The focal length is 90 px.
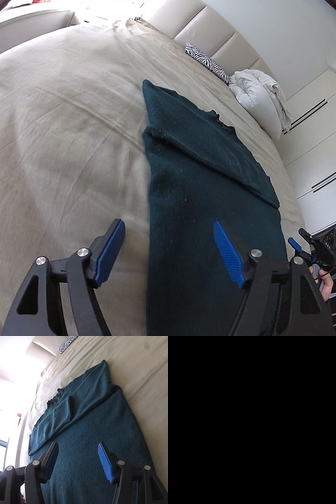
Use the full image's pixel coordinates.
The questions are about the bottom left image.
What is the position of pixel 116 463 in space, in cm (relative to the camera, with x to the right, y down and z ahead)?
(3.0, 4.0, 7.6)

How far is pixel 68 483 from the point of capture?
7.38 inches

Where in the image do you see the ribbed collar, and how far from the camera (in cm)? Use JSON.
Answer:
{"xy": [54, 398], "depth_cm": 41.6}

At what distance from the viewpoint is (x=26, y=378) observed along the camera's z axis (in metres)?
1.79

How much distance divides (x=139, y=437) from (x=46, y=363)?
196.0 cm

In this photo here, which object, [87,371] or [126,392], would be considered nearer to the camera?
[126,392]

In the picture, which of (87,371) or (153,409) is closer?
(153,409)

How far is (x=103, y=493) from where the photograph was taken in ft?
0.41

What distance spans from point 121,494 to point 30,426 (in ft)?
2.16

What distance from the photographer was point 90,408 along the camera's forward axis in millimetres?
228

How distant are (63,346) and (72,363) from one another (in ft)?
3.44

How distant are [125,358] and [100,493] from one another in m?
0.32

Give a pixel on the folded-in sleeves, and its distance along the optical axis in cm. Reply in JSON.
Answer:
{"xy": [65, 413], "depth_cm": 30.2}

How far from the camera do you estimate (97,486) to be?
13.9cm

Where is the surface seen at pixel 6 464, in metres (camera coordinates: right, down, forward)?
(-1.879, 1.101, 1.528)

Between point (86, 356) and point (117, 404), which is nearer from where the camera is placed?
point (117, 404)

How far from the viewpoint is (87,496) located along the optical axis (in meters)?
0.14

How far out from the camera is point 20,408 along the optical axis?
6.790 ft

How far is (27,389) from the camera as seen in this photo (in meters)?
2.06
